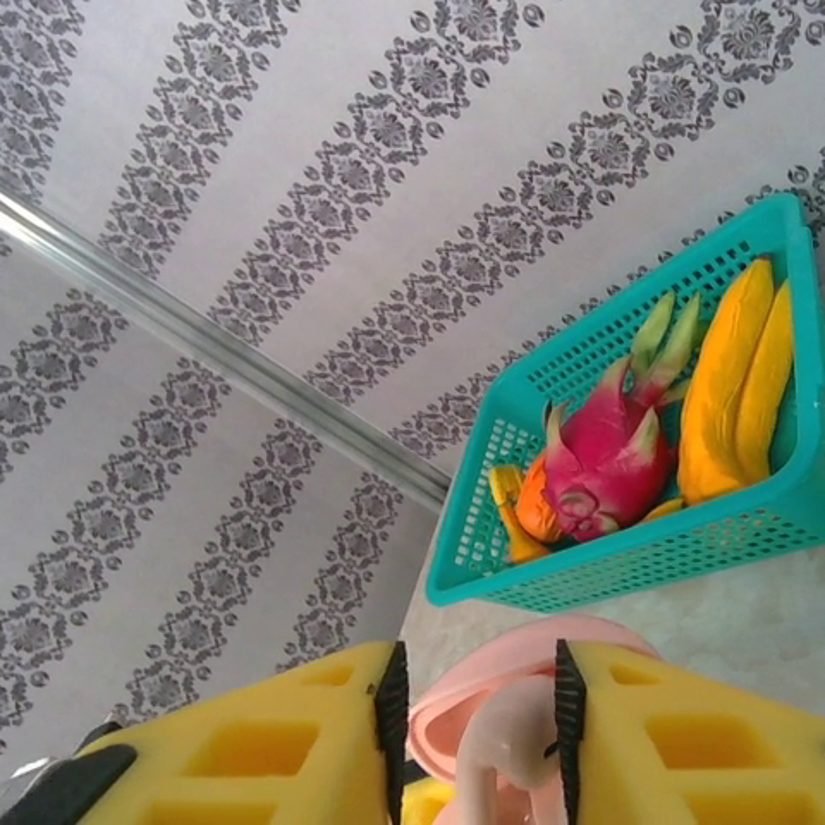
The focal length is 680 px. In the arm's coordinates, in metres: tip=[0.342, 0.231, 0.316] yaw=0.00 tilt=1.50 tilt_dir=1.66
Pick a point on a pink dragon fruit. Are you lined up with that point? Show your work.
Pink dragon fruit: at (592, 464)
Where the gripper would land if it went straight down: (543, 706)
Offset right in the image ≈ -0.115 m (as if seen from straight overhead; perspective puts the point's pixel right of the landing spot)
Offset up in the image ≈ 0.351 m
Image right, in the arm's axes = (cos(yaw), sin(yaw)) = (cos(0.00), sin(0.00)) = (1.000, 0.000)
Image up, in the arm's axes = (-sin(yaw), cos(yaw)) = (0.000, 1.000)
Move = offset right * image right + offset up * image up = -0.115 * (1.000, 0.000) + 0.351 * (0.000, 1.000) = (-0.115, 0.351) m
Target = tip + move = (0.342, 0.231) + (-0.115, 0.351) = (0.227, 0.582) m
Length of the move = sqrt((-0.115)^2 + 0.351^2) = 0.369 m
Lined up (within 0.02 m)? 0.369 >= 0.02, so no
